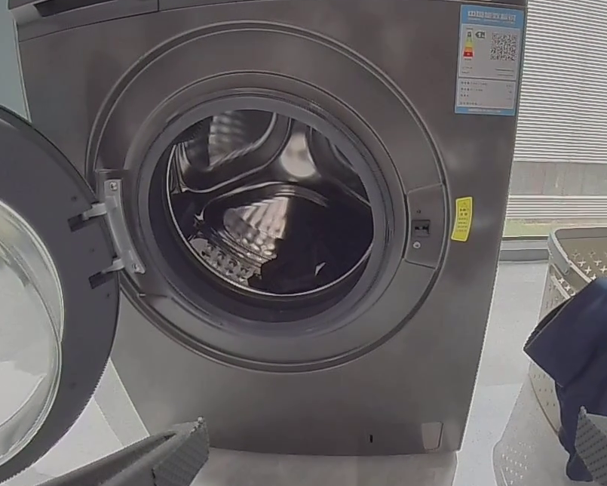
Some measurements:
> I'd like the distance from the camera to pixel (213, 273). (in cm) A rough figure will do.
about 60 centimeters
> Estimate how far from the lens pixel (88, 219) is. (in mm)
about 460 millimeters
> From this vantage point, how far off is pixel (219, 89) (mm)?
about 405 millimeters
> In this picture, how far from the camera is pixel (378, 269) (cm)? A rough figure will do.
about 47 centimeters
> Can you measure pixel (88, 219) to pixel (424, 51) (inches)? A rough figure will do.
about 17 inches
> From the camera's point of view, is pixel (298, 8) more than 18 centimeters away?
yep
